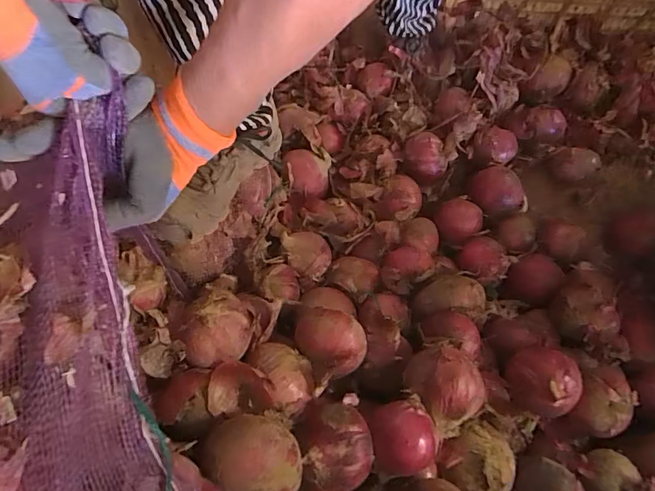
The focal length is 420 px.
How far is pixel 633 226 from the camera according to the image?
0.786 meters

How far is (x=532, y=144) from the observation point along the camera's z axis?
0.775m

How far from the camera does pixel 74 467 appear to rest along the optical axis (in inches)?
10.09

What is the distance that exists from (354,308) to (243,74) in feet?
1.295

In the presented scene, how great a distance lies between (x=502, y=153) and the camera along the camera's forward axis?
737 millimetres

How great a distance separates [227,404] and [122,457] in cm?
16.4

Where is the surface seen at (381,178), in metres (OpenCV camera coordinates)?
(0.091, -0.113, 0.710)

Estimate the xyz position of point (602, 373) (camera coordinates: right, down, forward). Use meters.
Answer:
(0.379, 0.176, 0.577)

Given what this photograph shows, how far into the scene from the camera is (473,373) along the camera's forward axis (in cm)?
47.1

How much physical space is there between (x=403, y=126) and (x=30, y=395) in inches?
25.32

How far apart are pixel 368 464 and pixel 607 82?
76.7 centimetres

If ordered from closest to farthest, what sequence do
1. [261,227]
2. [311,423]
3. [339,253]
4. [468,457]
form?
1. [311,423]
2. [468,457]
3. [261,227]
4. [339,253]

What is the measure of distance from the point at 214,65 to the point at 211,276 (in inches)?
12.18

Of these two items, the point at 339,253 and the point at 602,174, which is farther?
the point at 602,174

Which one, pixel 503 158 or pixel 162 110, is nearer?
pixel 162 110

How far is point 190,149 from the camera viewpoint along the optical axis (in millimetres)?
319

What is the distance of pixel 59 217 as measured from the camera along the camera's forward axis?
26.8 cm

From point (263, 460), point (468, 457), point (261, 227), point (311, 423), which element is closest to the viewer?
point (263, 460)

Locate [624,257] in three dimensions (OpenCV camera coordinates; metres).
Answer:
(0.538, 0.021, 0.761)

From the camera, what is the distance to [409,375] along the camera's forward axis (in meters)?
0.495

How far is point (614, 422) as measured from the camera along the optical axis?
53.6cm

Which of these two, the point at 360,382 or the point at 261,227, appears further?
the point at 261,227

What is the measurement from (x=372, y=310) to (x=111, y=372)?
1.180 feet
